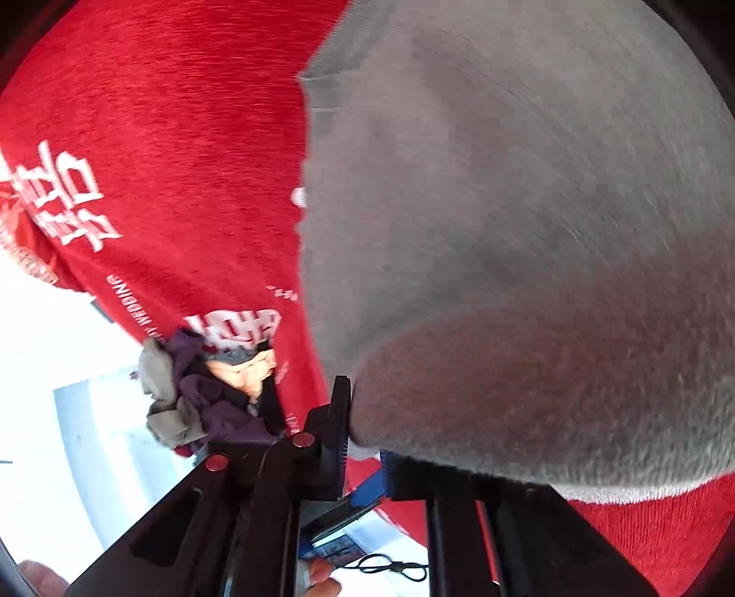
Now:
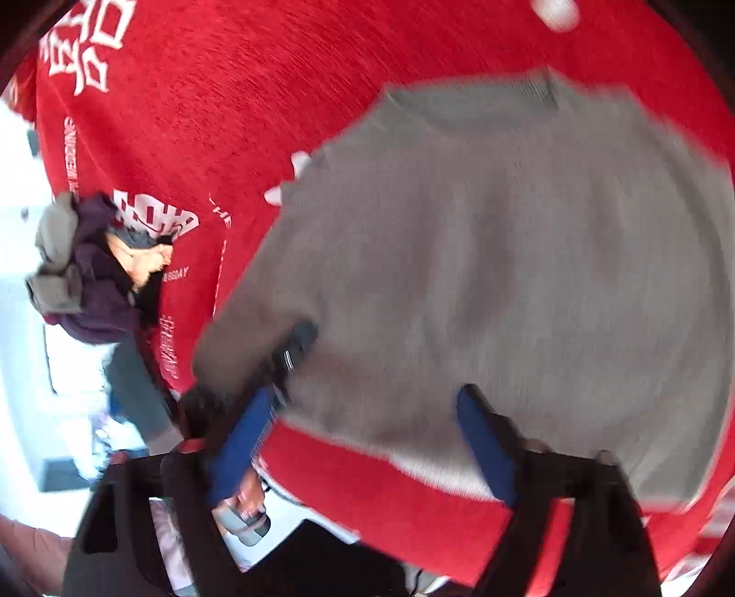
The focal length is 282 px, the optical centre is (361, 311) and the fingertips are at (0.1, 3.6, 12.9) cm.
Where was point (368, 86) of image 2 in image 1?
[287, 88]
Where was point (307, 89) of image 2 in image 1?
[247, 129]
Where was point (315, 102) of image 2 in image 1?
[263, 135]
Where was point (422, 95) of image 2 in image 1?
[324, 54]
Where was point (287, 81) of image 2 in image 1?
[228, 135]
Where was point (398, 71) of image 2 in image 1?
[292, 55]
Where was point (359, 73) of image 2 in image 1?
[269, 84]
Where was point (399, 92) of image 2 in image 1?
[310, 70]
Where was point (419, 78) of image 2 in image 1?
[309, 46]
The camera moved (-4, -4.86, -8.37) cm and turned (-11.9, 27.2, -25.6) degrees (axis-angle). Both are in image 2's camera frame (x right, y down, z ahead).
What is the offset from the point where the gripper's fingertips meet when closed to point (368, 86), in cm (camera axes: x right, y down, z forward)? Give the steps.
In image 1: (287, 88)
Lens distortion: too large to triangulate
Estimated depth: about 19.0 cm
Right of the camera: about 0.6 cm
Down from the camera: about -19.9 cm
Offset = (right, down, depth) - fingertips = (0.6, -19.9, 19.0) - (0.1, 3.6, 12.9) = (0.5, -23.5, 6.1) cm
Between the fingers? no
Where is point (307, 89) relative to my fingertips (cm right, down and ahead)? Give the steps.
In image 1: (247, 129)
Lens distortion: too large to triangulate
Estimated depth: about 20.1 cm
Right of the camera: about -5.2 cm
Down from the camera: about -21.0 cm
Offset = (right, down, depth) - fingertips = (-5.2, -21.0, 20.1) - (0.1, 3.6, 12.9) = (-5.3, -24.6, 7.2) cm
Between the fingers? no
